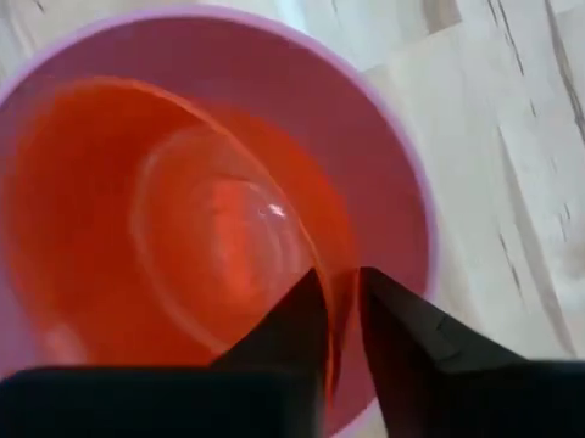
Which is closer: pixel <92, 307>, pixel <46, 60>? pixel <46, 60>
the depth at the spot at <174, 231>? around 15.7 centimetres
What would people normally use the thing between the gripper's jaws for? It is normally used for holding a drink.
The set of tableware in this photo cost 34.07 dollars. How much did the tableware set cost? The tableware set cost 34.07 dollars.
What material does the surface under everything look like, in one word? Wood
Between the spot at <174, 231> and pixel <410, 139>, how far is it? around 13.9 centimetres
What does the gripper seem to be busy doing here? It seems to be putting an orange cup into a pink dish or lifting it out.
